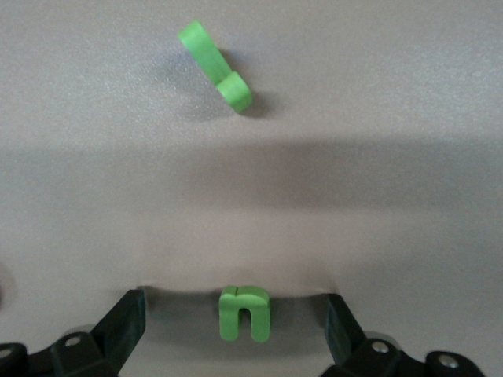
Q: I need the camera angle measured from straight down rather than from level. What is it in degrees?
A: 11
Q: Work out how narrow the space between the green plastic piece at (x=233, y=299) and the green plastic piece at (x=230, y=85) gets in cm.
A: 8
